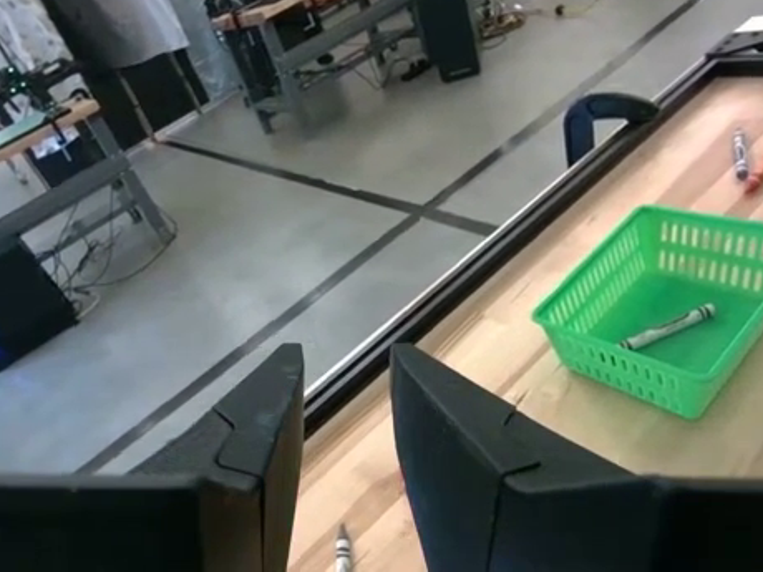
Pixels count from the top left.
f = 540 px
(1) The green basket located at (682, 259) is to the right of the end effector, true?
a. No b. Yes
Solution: b
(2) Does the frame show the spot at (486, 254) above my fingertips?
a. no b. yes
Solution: b
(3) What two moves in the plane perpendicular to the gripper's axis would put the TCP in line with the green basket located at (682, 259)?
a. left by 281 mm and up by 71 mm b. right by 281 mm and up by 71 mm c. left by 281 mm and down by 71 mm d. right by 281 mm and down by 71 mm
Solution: d
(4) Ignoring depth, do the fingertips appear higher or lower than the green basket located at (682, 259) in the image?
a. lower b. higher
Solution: a
